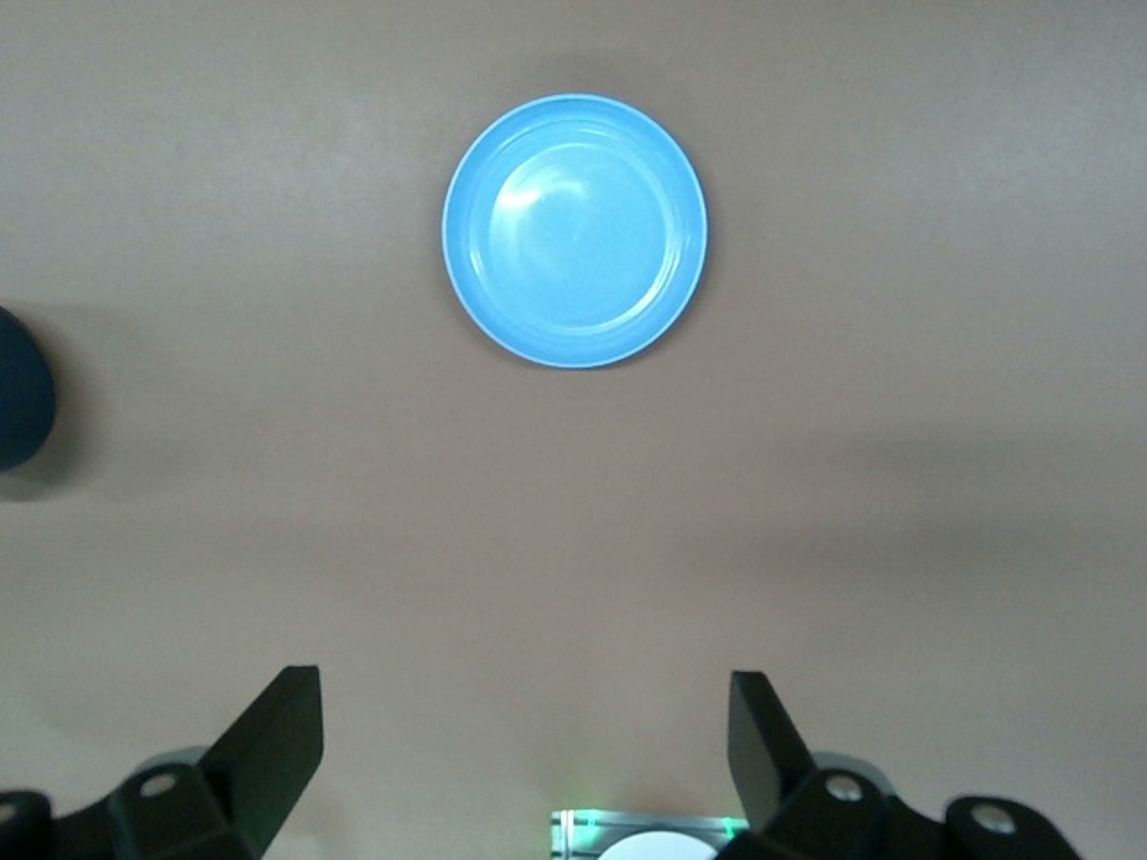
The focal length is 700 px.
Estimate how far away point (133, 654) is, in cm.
65.9
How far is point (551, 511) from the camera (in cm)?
59.5
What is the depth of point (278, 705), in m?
0.13
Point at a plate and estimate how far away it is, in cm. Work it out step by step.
Position in the image: (576, 223)
Endpoints: (575, 94), (575, 366)
Apparent span = 366 - 94 = 272 px
Actual span: about 20.0 cm
Depth = focal length * actual span / apparent span = 700 * 20.0 / 272 = 51.5 cm
